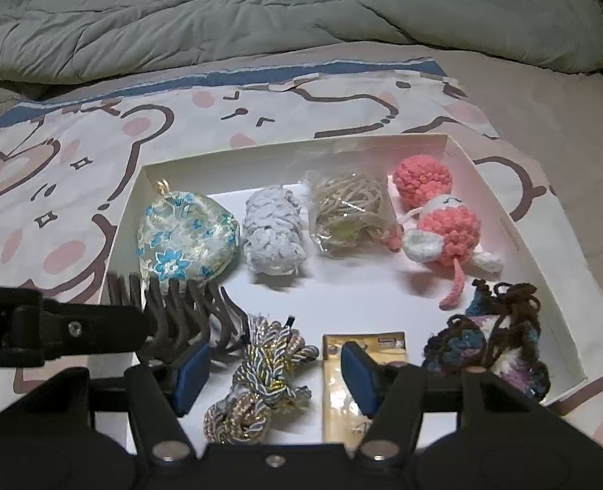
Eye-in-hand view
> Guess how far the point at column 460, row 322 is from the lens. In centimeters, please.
21.7
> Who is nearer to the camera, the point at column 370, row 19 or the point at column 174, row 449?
point at column 174, row 449
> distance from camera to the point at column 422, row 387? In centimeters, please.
8.0
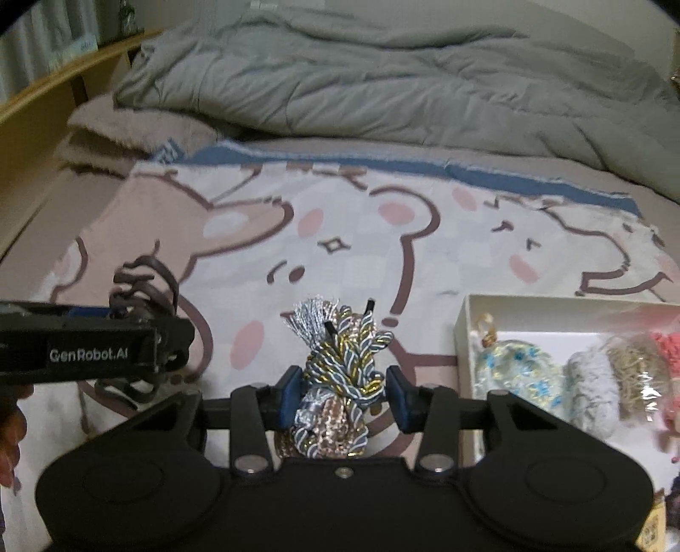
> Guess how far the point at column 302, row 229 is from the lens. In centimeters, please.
37.0
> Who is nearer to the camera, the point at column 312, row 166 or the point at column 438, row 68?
point at column 312, row 166
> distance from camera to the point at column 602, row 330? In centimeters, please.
25.5
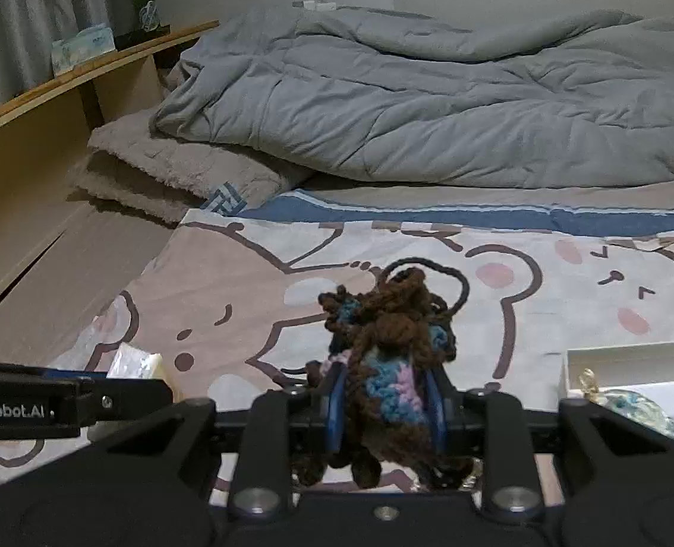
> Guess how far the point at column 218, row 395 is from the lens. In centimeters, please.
42.6
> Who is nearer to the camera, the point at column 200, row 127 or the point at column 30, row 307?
point at column 30, row 307
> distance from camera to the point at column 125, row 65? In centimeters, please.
101.3
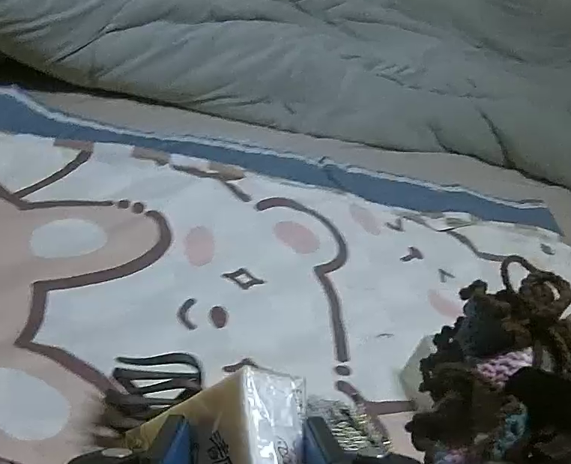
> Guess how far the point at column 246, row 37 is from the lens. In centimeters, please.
75.3
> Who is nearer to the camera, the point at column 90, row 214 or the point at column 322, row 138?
point at column 90, row 214
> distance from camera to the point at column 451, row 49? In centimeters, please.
93.8
